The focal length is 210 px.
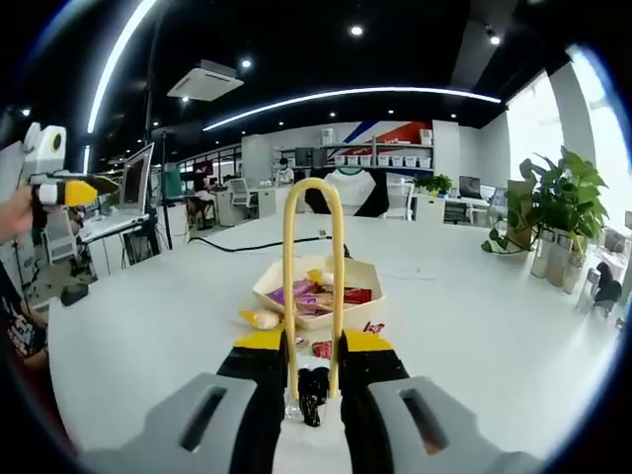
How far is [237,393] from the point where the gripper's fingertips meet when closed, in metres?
0.088

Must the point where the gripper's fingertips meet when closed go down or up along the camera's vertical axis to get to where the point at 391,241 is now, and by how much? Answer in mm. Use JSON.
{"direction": "up", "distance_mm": 37}

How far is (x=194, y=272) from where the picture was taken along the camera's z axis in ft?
1.390

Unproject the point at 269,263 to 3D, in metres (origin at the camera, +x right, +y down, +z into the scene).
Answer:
(-0.105, 0.066, 0.485)

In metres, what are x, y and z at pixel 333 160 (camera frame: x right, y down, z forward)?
(0.507, -1.896, 5.002)

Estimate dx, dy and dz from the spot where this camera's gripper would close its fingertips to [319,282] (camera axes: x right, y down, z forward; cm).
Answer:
(-0.1, 2.4, 21.6)

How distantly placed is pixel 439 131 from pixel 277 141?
4.167 meters

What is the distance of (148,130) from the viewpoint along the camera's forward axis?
56.2 cm

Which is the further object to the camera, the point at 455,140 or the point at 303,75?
the point at 455,140

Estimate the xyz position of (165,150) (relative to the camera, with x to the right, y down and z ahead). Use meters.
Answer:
(-1.327, -0.764, 1.406)

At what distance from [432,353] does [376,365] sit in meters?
0.197

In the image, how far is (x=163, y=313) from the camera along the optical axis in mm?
263

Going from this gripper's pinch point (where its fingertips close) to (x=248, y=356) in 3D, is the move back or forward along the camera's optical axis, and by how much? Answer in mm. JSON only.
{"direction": "back", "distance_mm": 55}

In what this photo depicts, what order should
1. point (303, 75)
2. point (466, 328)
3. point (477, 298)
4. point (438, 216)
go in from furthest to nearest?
point (303, 75) > point (438, 216) > point (477, 298) > point (466, 328)

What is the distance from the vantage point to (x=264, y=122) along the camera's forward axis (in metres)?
4.877

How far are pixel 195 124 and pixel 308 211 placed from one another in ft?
4.983

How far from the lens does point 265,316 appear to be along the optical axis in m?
0.248

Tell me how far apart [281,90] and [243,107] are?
3.383ft

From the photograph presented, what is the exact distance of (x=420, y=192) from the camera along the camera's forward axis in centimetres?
280.1

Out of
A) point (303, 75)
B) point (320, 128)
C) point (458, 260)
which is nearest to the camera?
point (458, 260)

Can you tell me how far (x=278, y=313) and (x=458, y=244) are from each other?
60.9 cm

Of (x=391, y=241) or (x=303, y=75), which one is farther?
(x=303, y=75)

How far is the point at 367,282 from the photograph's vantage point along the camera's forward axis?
0.350 m

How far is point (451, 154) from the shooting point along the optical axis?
367.1 cm

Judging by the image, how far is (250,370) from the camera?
0.063 metres

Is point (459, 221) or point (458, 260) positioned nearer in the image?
point (458, 260)

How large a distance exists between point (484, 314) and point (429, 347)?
0.448ft
